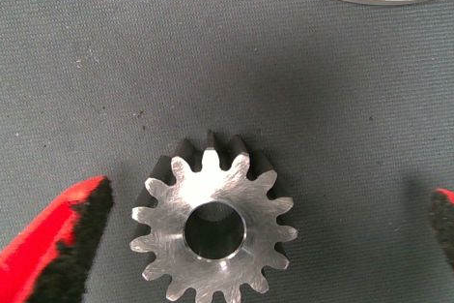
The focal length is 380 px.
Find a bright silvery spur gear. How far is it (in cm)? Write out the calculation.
Position in the image: (212, 238)
Edge pixels: (175, 156), (241, 284)
Apparent span = sqrt((241 - 175)^2 + (284 - 156)^2) = 144 px
True span ≈ 3.6 cm
Distance from the camera = focal length * true span / apparent span = 380 * 3.6 / 144 = 9.5 cm
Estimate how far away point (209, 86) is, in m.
0.113
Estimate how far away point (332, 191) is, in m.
0.119
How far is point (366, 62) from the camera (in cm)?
11.6
